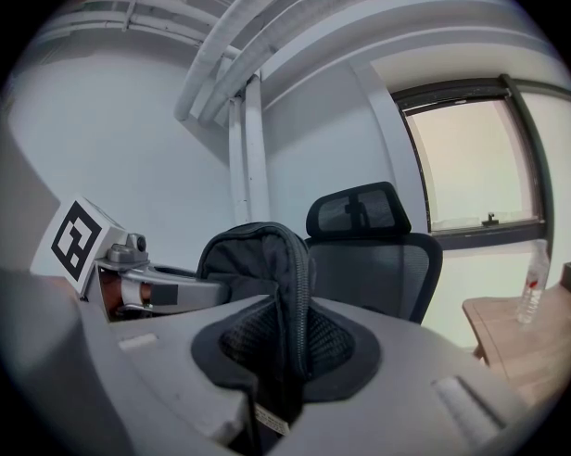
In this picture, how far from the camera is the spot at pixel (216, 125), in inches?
38.2 inches
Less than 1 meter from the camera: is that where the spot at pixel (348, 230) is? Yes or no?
yes
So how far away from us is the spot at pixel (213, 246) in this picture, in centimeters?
15.1 centimeters
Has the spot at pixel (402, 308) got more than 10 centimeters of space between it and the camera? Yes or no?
yes
